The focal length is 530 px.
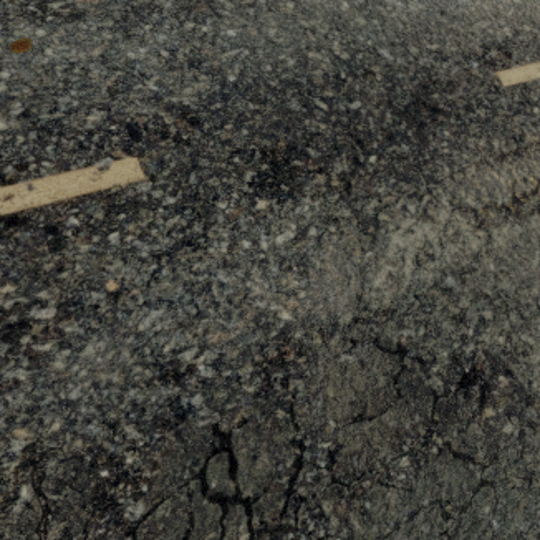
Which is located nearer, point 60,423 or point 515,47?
point 60,423

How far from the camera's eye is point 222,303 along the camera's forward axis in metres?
3.48

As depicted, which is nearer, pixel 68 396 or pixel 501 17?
pixel 68 396

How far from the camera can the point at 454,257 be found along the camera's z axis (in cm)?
400

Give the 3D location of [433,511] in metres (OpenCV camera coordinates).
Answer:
(1.05, 1.48, 3.46)

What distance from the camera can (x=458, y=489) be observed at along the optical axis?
11.6ft

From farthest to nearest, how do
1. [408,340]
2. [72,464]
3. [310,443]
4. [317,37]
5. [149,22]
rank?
1. [317,37]
2. [149,22]
3. [408,340]
4. [310,443]
5. [72,464]

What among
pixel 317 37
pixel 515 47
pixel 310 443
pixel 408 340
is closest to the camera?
pixel 310 443

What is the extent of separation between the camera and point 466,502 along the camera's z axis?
3.53m

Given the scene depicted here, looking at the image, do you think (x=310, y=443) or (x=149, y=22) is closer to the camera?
(x=310, y=443)

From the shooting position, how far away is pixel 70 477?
3053 millimetres

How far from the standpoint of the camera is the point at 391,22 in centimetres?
462

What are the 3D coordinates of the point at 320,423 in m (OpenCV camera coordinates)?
(0.34, 0.92, 3.43)

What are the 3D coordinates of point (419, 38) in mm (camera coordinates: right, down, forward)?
(1423, -2194, 4636)

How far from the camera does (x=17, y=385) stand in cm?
311

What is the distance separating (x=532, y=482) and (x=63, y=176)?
3720 millimetres

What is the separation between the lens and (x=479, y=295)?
156 inches

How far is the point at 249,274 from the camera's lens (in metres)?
3.57

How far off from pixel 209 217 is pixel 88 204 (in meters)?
0.74

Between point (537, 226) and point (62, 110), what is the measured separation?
12.5 ft

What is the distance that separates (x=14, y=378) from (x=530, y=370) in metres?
3.40

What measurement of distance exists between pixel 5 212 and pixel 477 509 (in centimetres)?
347

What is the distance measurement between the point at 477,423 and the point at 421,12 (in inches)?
147
